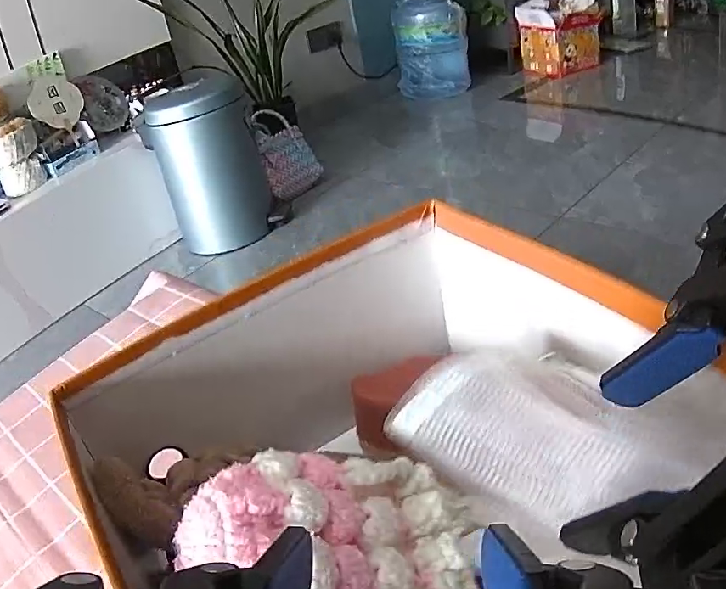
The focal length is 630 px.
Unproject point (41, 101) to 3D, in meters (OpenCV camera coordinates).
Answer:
(-0.819, -0.520, 1.428)

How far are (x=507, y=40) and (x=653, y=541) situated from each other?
8.724 feet

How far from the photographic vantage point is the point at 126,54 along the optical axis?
1641 mm

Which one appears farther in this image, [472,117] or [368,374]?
[472,117]

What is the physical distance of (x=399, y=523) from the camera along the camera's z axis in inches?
7.65

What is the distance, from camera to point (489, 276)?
31.4cm

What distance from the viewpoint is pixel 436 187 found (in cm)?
161.5

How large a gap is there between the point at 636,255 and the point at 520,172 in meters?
0.492

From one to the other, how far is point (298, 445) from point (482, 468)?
141 mm

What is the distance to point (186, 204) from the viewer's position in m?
1.484

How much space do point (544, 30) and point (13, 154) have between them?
1.981 metres

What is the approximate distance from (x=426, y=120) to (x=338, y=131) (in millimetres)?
299

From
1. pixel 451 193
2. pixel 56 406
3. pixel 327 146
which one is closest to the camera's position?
pixel 56 406

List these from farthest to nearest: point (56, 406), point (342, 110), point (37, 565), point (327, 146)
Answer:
point (342, 110)
point (327, 146)
point (37, 565)
point (56, 406)

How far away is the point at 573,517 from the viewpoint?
0.193 metres

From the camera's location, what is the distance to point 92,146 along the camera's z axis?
1489 millimetres

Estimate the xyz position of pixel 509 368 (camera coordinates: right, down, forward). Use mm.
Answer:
(56, 28, 239)

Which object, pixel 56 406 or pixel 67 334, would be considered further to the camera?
pixel 67 334

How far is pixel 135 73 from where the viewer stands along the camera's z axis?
1684 millimetres

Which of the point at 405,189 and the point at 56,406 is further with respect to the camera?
the point at 405,189

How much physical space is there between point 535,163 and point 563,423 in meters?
1.558

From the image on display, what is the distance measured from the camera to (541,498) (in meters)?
0.202

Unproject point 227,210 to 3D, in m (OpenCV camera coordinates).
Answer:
(-0.323, -0.204, 1.490)
